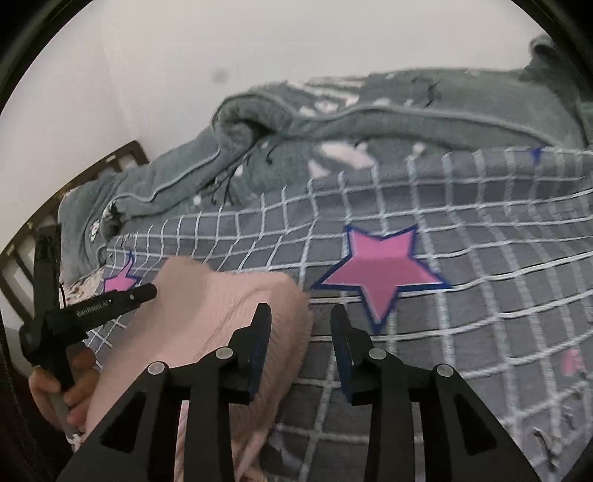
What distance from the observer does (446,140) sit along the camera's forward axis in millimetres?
216

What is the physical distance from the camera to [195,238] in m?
0.36

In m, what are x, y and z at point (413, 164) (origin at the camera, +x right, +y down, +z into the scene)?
(0.127, -0.100, 0.223)

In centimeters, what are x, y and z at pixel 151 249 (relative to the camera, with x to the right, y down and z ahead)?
(-29.3, -0.7, 38.1)

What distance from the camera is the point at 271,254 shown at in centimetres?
26.7

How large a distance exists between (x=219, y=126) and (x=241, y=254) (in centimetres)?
23.5

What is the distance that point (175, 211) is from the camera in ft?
1.32

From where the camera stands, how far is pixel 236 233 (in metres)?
0.34

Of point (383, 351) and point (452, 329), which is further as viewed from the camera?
point (452, 329)

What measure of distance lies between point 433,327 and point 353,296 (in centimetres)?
7.6

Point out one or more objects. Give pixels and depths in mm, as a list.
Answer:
- large pink star (381, 270): 201 mm

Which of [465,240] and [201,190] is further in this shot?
[201,190]

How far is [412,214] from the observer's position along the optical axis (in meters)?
0.24

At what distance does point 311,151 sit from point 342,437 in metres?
0.32

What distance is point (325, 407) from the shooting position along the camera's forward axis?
12.7 cm

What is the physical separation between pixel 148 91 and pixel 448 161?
3.746ft

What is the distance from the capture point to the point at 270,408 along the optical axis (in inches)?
4.56

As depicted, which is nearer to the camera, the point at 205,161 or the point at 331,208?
the point at 331,208
